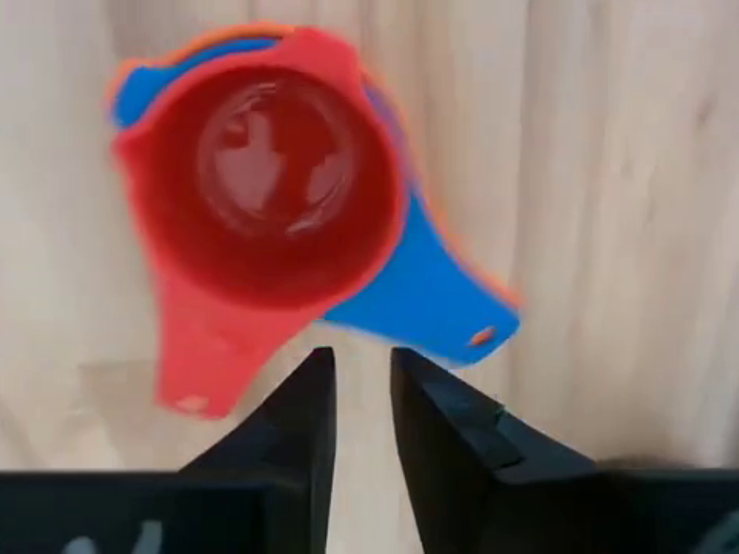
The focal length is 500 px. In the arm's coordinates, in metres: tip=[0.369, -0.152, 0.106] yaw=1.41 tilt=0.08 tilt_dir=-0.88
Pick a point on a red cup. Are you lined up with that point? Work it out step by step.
Red cup: at (271, 171)
Spot straight below the gripper: (364, 292)
Offset right in the image ≈ -0.032 m
Offset up in the image ≈ 0.025 m
Image right, in the arm's axes = (cos(yaw), sin(yaw)) = (cos(1.41), sin(1.41)) = (0.160, 0.987)
Image up, in the arm's axes = (-sin(yaw), cos(yaw)) = (-0.987, 0.160)
Move = offset right × image right + offset up × image up = -0.032 × (0.160, 0.987) + 0.025 × (-0.987, 0.160) = (-0.030, -0.028) m
Goal = tip + move = (0.369, -0.152) + (-0.030, -0.028) = (0.339, -0.180) m
Distance to move = √((-0.030)² + (-0.028)²) = 0.041 m
Lined up (within 0.02 m)? 0.041 ≥ 0.02, so no
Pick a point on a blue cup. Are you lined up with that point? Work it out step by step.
Blue cup: at (425, 300)
Spot straight below the gripper: (364, 292)
Offset right in the image ≈ 0.021 m
Offset up in the image ≈ -0.011 m
Image right, in the arm's axes = (cos(yaw), sin(yaw)) = (cos(1.41), sin(1.41)) = (0.160, 0.987)
Image up, in the arm's axes = (-sin(yaw), cos(yaw)) = (-0.987, 0.160)
Move = offset right × image right + offset up × image up = 0.021 × (0.160, 0.987) + (-0.011) × (-0.987, 0.160) = (0.014, 0.019) m
Goal = tip + move = (0.369, -0.152) + (0.014, 0.019) = (0.383, -0.133) m
Distance to move = √(0.014² + 0.019²) = 0.024 m
Lined up (within 0.02 m)? 0.024 ≥ 0.02, so no
